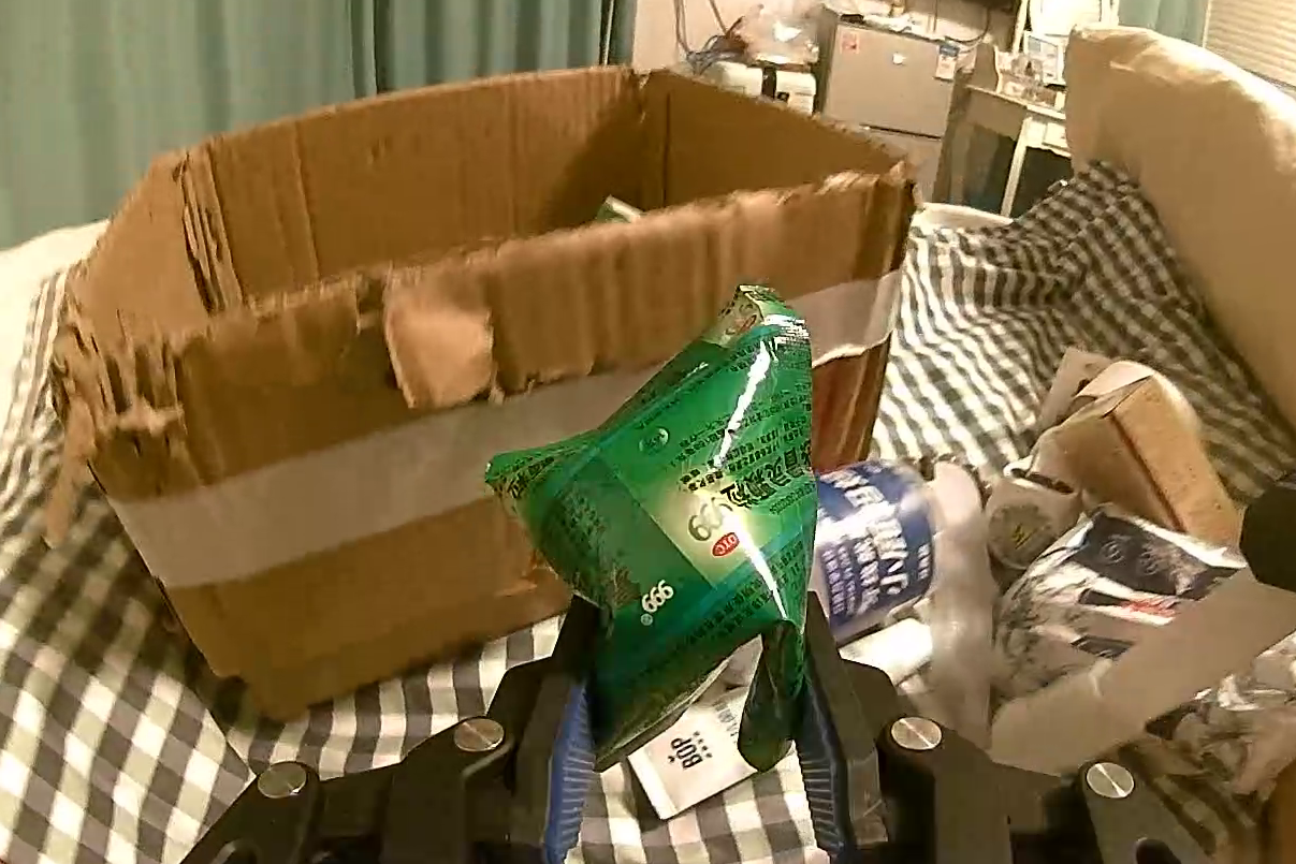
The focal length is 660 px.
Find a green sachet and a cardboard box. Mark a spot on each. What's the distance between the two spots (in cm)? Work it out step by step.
Green sachet: at (678, 514), depth ≈ 9.4 cm
Cardboard box: at (308, 331), depth ≈ 11.1 cm
Offset across the image ≈ 7.8 cm
Depth offset = 11.1 − 9.4 = 1.7 cm
Total distance = √(offset across the image² + depth offset²) = √(7.8² + 1.7²) = 8.0 cm
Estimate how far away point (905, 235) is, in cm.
20.6
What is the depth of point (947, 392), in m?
0.371
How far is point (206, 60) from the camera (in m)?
0.891
